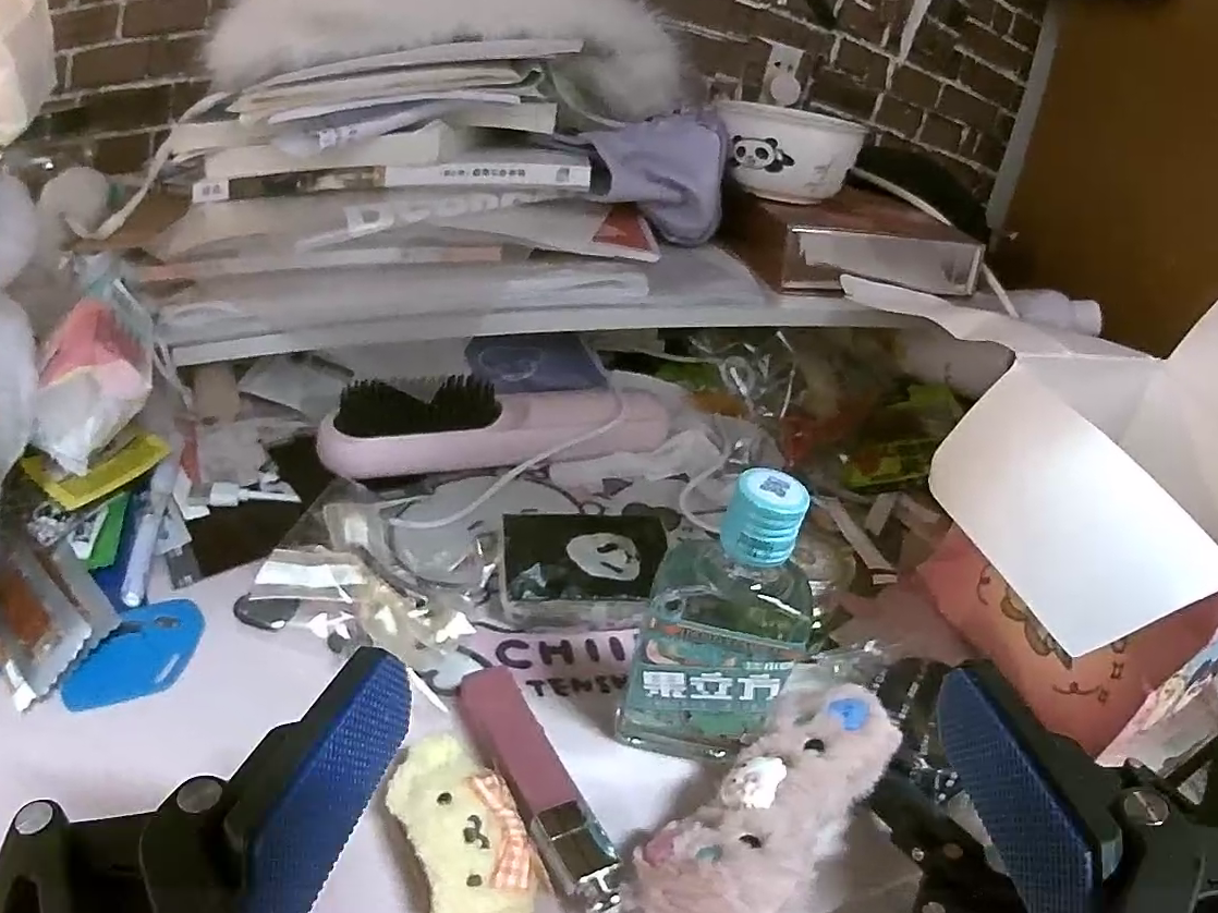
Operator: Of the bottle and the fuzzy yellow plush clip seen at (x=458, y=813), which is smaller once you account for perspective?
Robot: The fuzzy yellow plush clip.
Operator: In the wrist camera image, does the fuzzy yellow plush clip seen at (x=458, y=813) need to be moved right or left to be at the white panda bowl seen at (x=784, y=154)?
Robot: Right.
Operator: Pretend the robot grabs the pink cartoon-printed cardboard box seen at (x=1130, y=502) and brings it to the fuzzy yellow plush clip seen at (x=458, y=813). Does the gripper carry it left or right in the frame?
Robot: Left.
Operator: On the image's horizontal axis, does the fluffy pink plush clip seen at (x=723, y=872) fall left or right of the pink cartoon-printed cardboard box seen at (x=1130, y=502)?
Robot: Left.
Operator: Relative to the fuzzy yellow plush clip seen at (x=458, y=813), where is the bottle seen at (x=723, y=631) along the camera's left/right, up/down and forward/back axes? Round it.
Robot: Right 3 inches, up 2 inches, forward 1 inch.
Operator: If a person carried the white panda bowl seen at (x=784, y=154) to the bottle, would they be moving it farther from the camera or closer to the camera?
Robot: Closer.
